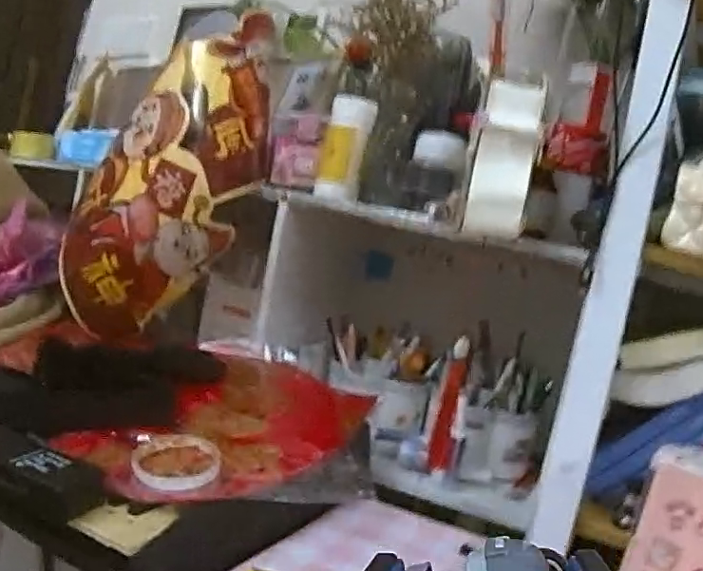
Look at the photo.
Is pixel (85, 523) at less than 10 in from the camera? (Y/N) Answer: N
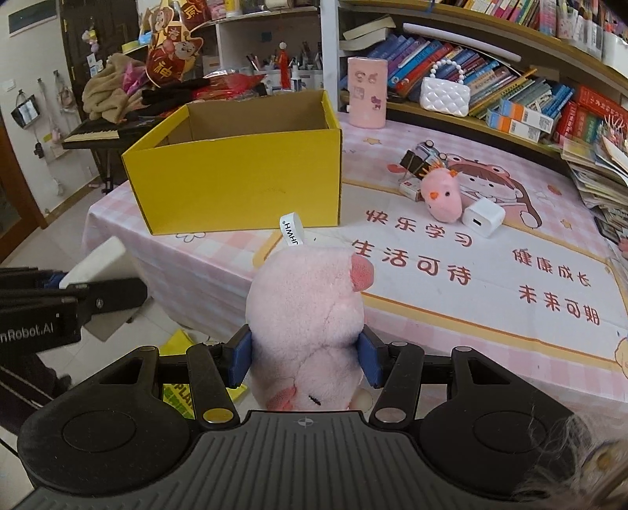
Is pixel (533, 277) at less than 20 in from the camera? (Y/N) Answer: Y
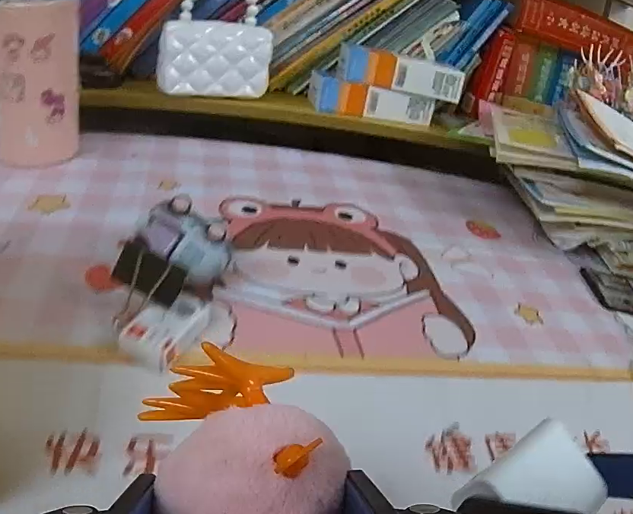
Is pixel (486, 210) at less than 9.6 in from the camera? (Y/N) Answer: N
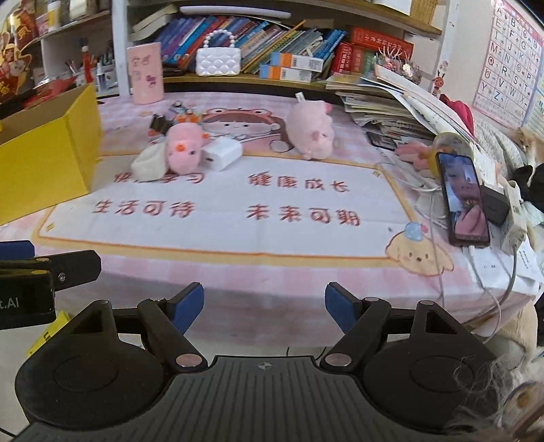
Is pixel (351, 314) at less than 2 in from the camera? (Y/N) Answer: N
